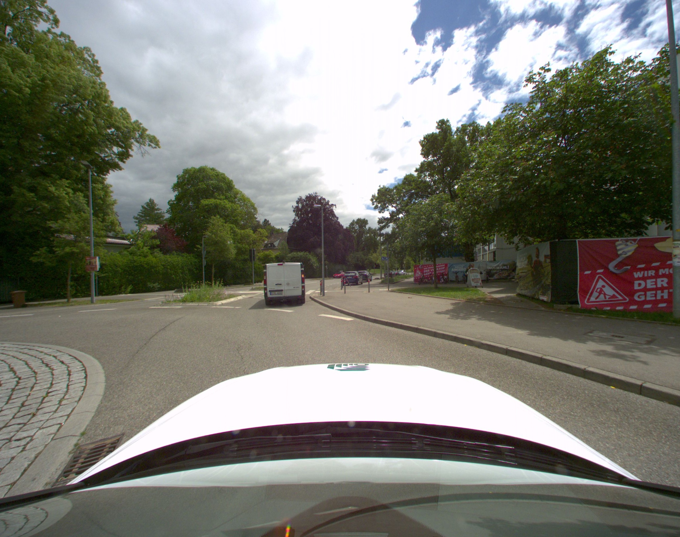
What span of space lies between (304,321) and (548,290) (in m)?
7.82

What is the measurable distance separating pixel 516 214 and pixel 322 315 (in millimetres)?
6878

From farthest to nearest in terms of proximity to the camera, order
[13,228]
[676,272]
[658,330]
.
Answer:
[13,228], [676,272], [658,330]

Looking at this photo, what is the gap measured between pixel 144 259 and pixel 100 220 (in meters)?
7.60

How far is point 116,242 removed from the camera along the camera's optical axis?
26.2 m

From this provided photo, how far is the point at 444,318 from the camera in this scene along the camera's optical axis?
6.66 meters

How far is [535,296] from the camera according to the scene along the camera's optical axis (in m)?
8.91

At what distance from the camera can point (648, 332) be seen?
15.6 ft

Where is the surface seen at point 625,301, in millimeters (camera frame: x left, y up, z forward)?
(-7518, -917, 6828)

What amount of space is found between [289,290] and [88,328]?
6425mm

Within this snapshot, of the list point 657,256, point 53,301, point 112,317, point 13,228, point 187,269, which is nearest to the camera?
point 657,256

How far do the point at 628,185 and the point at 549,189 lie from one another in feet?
8.02

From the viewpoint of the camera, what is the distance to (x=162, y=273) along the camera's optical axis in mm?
24981

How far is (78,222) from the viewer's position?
1628 centimetres

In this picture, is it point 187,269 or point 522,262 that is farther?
point 187,269

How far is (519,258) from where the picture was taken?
36.5 feet

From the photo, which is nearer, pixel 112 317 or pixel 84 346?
pixel 84 346

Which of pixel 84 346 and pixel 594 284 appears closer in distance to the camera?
pixel 84 346

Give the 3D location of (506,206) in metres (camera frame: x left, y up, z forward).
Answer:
(-5.55, 2.04, 8.76)

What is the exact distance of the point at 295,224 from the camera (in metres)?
65.9

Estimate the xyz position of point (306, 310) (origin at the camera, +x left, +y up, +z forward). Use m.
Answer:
(1.49, -1.67, 9.99)

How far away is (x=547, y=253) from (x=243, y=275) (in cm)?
3385

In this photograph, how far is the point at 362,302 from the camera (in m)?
10.6
